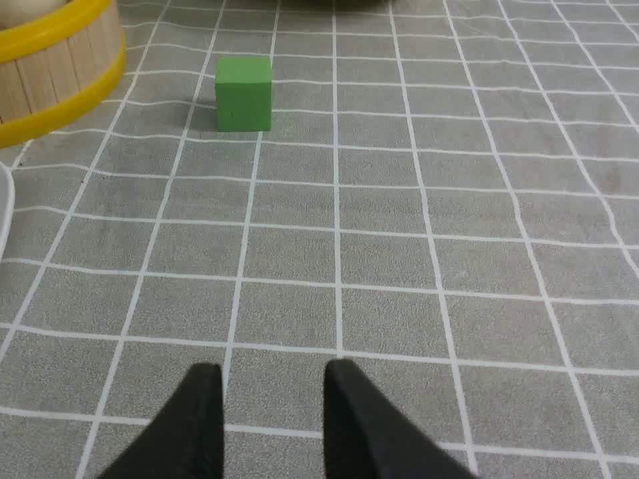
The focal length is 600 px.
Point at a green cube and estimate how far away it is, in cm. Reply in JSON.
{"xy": [243, 92], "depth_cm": 35.3}
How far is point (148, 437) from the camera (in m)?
0.087
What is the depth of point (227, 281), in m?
0.282
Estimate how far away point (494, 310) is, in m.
0.268
